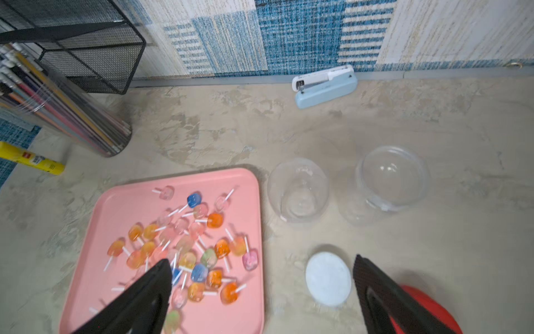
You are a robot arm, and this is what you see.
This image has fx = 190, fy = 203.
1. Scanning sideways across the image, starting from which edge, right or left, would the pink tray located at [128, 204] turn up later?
right
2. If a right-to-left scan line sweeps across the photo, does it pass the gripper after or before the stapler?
after
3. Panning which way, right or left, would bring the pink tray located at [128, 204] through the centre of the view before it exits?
left
